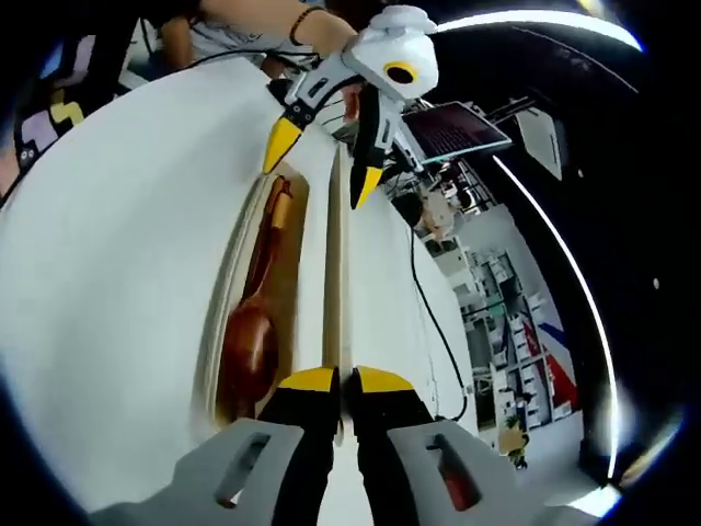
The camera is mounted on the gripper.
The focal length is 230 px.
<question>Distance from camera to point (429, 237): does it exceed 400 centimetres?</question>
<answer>no</answer>
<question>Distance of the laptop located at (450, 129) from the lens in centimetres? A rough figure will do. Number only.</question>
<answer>50</answer>
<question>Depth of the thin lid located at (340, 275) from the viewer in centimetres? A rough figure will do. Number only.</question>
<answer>13</answer>
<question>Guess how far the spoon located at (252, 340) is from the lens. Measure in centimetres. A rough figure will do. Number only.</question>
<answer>12</answer>
